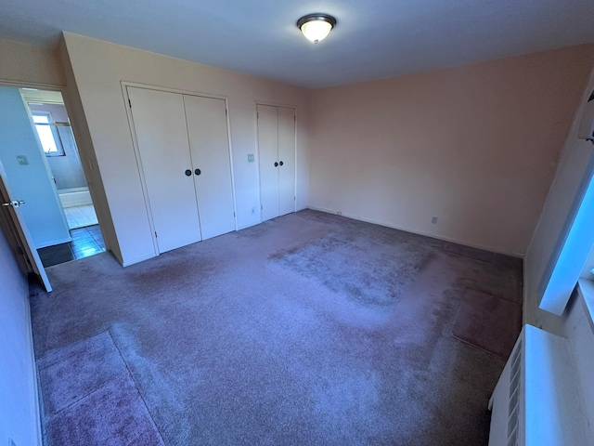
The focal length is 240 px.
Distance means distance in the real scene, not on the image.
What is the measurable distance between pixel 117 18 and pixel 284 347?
2832 millimetres

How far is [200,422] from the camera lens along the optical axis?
1.28 metres

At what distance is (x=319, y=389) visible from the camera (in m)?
1.45

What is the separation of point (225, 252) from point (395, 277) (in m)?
2.17

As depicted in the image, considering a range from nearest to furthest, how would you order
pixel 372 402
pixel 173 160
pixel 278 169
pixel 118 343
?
pixel 372 402 < pixel 118 343 < pixel 173 160 < pixel 278 169

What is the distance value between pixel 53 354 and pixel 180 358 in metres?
0.90

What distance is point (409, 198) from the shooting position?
3.79m

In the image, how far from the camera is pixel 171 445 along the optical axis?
1.18 meters

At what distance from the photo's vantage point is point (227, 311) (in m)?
2.10

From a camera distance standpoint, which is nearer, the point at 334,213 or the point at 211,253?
the point at 211,253

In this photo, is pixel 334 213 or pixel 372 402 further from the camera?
pixel 334 213

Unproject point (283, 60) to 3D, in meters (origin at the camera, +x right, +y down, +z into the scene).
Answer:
(-0.16, -1.96, 2.86)

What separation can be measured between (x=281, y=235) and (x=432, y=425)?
283cm

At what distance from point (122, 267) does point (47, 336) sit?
1084mm

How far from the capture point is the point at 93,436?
1209mm

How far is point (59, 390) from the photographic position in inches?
56.2

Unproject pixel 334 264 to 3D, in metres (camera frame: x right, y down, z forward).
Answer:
(0.46, 0.51, 2.90)

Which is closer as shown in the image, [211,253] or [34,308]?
[34,308]

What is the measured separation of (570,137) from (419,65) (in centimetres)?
176

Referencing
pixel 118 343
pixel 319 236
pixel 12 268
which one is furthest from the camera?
pixel 319 236

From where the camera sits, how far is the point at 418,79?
10.8 feet

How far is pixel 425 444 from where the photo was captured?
1.19 metres

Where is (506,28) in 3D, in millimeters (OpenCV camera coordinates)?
(1743, -1619, 1968)
